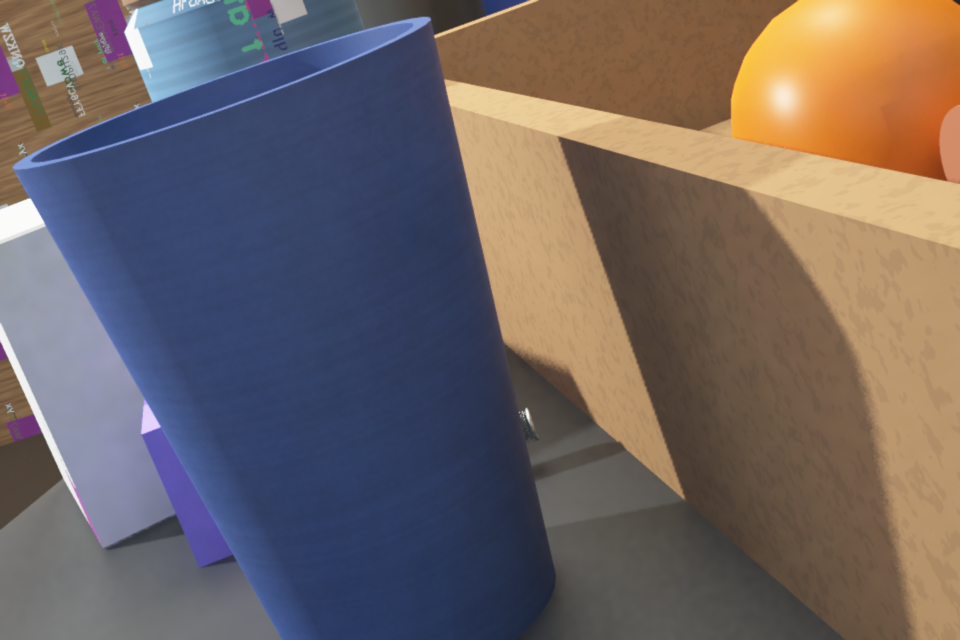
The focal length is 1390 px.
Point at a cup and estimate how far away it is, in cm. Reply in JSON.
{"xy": [317, 334], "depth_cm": 21.3}
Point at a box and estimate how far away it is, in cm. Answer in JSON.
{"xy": [76, 383], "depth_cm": 34.1}
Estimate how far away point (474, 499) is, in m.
0.233
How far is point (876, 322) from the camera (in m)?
0.158
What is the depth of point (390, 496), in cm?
22.5
